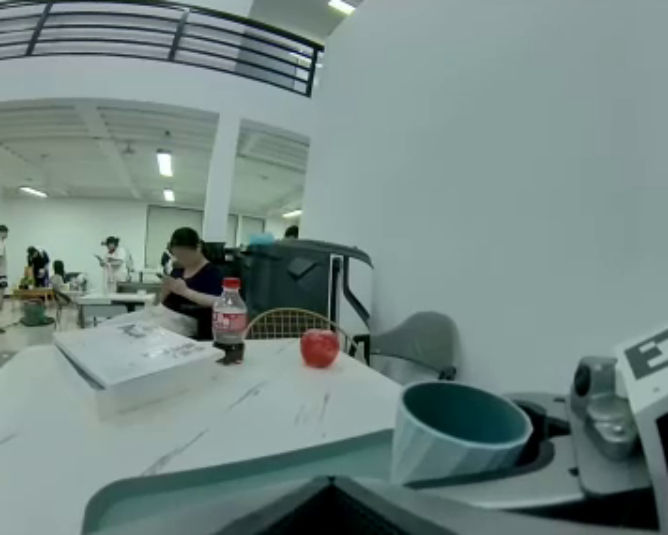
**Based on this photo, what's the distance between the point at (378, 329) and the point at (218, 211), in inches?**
74.7

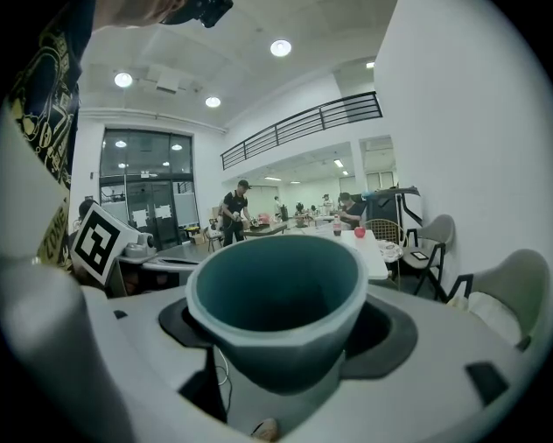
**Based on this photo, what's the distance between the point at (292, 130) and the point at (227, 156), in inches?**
131.0

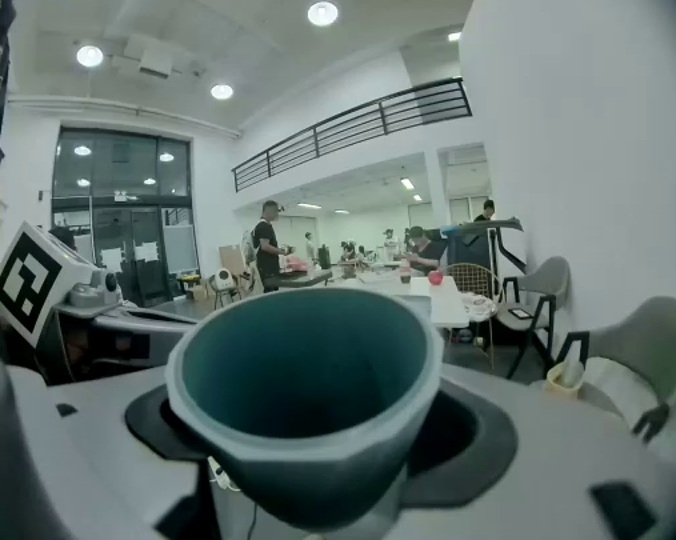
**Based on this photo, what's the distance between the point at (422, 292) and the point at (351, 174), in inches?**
142.5

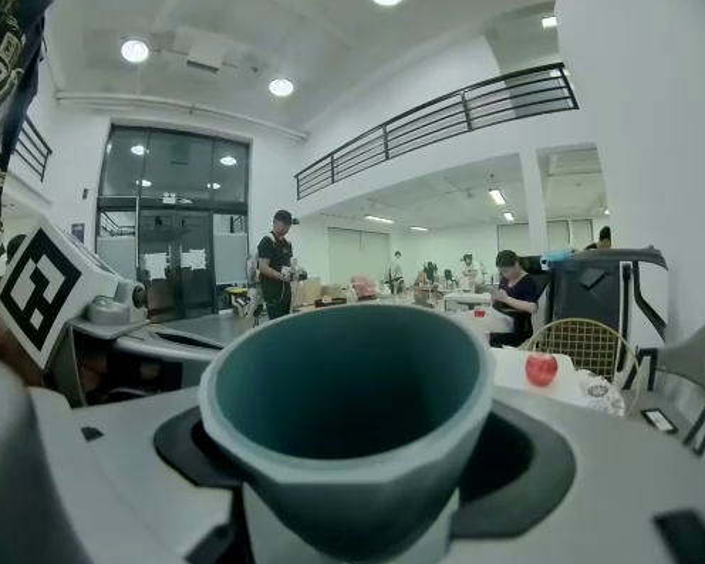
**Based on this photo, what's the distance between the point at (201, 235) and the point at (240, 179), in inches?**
70.4

